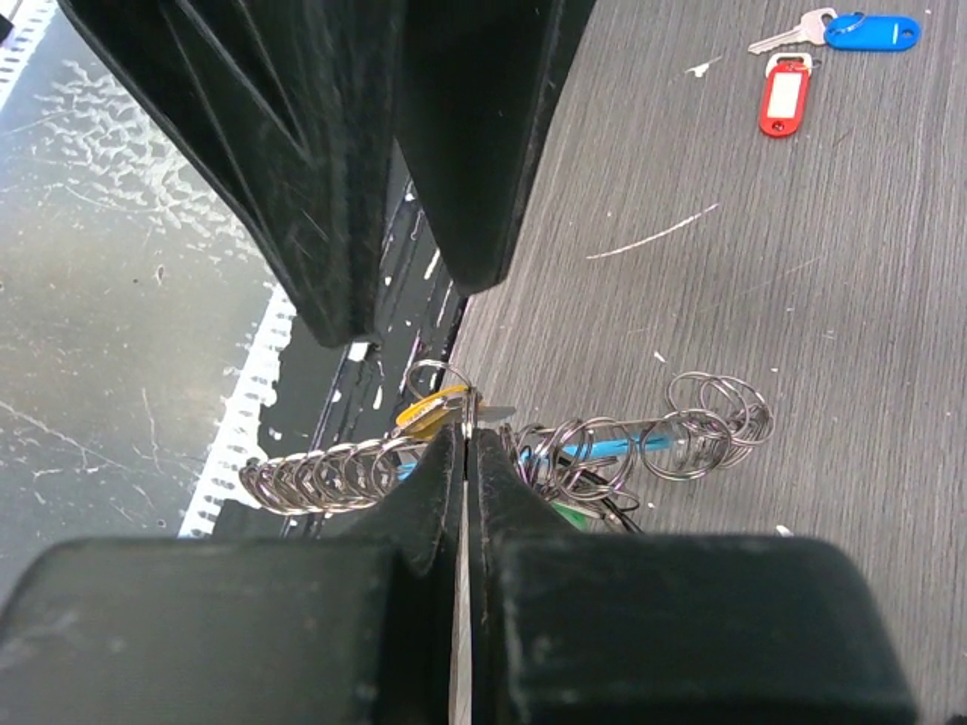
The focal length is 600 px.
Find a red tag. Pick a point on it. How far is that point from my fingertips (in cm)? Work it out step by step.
Where the fingertips would meet: at (466, 440), depth ≈ 14.9 cm
Red tag: at (787, 83), depth ≈ 34.4 cm
Forward = object depth − fingertip depth = 34.4 − 14.9 = 19.5 cm
Right of the fingertips ≈ 18.5 cm
Down from the fingertips ≈ -18.5 cm
Distance = √(forward² + right² + down²) = √(19.5² + 18.5² + (-18.5)²) = 32.6 cm
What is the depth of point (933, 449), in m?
0.279
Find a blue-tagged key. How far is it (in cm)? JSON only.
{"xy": [854, 30], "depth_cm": 34.6}
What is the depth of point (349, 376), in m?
0.359
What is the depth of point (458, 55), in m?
0.124
